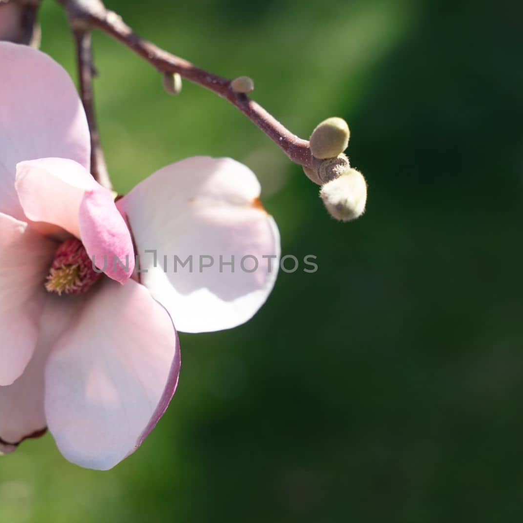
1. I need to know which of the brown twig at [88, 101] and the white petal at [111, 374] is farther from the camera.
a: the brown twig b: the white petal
a: the brown twig
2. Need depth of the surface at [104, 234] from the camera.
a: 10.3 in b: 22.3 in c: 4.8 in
a: 10.3 in
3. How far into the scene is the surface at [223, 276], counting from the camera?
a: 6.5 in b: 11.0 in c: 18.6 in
b: 11.0 in
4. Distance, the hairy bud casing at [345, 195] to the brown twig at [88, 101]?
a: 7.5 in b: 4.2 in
b: 4.2 in
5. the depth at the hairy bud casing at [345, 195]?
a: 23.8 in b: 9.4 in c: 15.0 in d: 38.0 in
b: 9.4 in
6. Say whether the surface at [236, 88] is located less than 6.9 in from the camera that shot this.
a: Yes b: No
b: No
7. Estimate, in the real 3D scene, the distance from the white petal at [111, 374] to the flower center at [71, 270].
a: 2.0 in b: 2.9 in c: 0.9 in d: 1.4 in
d: 1.4 in
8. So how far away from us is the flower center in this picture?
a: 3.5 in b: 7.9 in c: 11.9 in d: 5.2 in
c: 11.9 in
